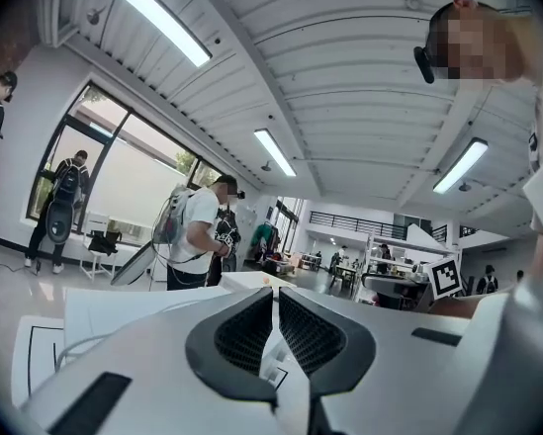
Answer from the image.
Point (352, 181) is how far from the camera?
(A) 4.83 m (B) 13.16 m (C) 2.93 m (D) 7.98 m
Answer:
C
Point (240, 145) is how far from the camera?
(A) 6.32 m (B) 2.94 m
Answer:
B
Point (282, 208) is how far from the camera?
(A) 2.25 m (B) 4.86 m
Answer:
B
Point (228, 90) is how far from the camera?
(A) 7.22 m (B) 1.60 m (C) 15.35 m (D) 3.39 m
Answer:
B
